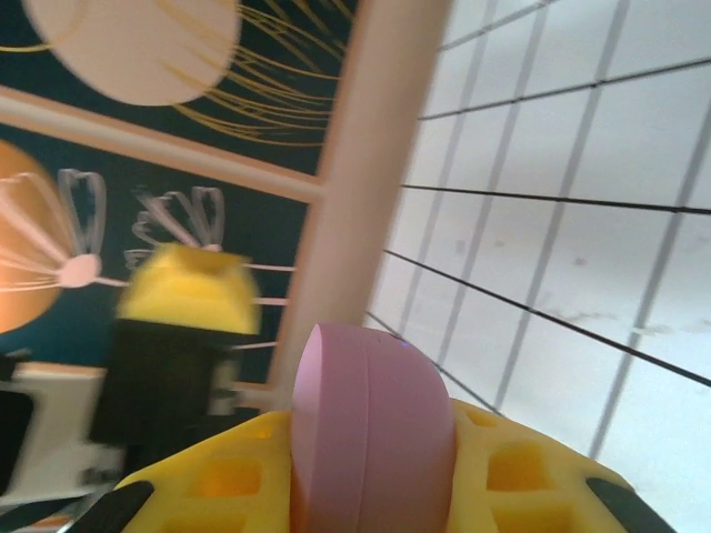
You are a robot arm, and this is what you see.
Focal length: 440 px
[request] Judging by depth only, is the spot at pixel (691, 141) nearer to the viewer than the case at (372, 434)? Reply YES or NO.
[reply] NO.
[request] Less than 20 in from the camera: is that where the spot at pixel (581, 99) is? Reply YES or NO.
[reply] YES.
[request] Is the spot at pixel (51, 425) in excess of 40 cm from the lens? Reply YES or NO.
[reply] NO.
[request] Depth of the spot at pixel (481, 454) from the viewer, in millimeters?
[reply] 70 mm.
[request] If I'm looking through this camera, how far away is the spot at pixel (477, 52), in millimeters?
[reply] 545 mm.
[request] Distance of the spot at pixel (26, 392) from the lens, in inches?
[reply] 7.0 in.
